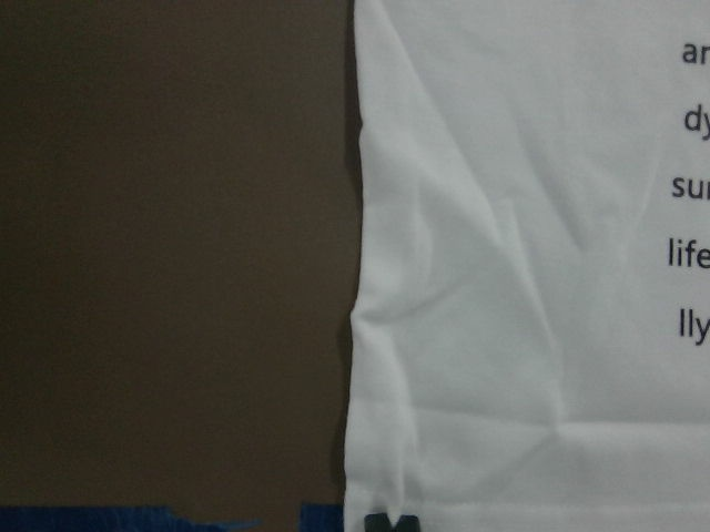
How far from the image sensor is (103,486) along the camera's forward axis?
0.15 m

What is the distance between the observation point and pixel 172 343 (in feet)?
0.49

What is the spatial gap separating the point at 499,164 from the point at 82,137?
0.408 feet

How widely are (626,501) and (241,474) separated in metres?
0.12

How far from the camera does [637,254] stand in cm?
16.7

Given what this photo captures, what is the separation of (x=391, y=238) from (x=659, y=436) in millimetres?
109

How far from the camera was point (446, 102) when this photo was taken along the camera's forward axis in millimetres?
160

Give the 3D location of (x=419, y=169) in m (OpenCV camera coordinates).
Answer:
(0.020, -0.031, 0.159)

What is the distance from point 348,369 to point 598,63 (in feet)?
0.41

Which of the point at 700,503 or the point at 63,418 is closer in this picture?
the point at 63,418

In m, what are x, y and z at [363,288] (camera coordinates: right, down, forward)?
(0.002, 0.006, 0.157)

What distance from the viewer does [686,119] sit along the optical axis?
0.17m

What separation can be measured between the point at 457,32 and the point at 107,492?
0.565ft

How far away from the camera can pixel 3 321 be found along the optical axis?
14.5cm

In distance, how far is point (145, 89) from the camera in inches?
5.93

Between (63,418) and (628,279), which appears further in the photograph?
(628,279)

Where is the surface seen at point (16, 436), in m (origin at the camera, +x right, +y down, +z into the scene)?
(-0.095, 0.047, 0.144)

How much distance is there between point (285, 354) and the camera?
0.15 metres

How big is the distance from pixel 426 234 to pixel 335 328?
1.58 inches

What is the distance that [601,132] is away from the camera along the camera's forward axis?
0.17m
